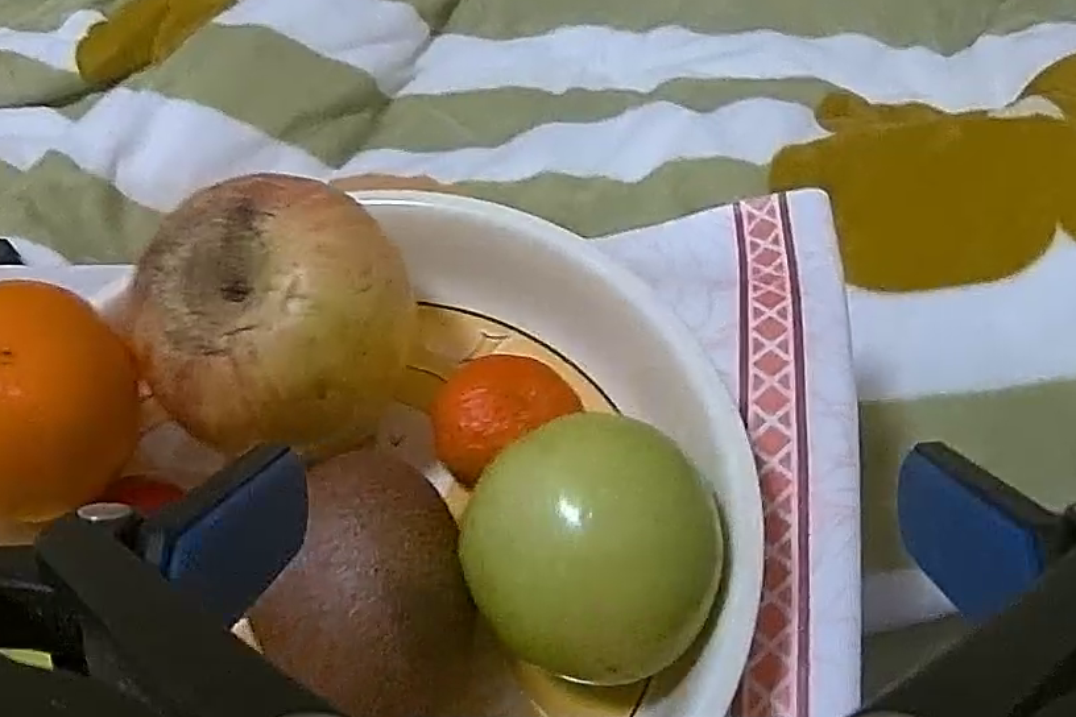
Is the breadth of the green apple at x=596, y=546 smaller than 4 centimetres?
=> No
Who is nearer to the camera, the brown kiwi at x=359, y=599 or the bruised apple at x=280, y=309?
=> The brown kiwi
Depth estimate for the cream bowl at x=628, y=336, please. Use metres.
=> 0.243 metres
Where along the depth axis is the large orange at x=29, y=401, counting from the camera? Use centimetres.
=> 19.1 centimetres
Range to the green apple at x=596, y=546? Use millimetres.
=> 179 millimetres
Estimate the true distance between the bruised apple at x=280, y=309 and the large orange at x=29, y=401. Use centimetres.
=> 6.3 centimetres
